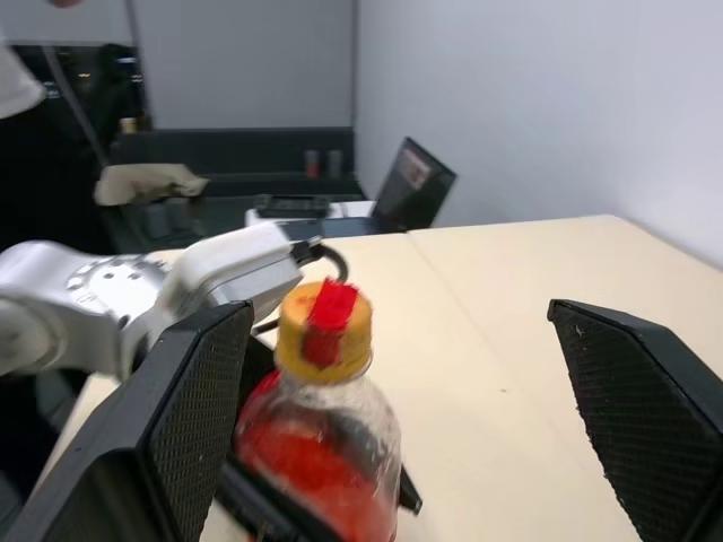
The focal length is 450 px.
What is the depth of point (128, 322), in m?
0.218
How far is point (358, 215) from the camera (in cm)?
110.0
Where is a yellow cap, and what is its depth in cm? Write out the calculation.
Position in the image: (345, 344)
Endpoints: (279, 332), (371, 332)
Size in the image = 371 - 279 = 92 px
Physical size ≈ 2.9 cm
Depth = focal length · physical size / size in the image = 450 · 2.9 / 92 = 14.2 cm
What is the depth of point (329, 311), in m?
0.137
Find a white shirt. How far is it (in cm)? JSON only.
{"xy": [20, 93], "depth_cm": 69.9}
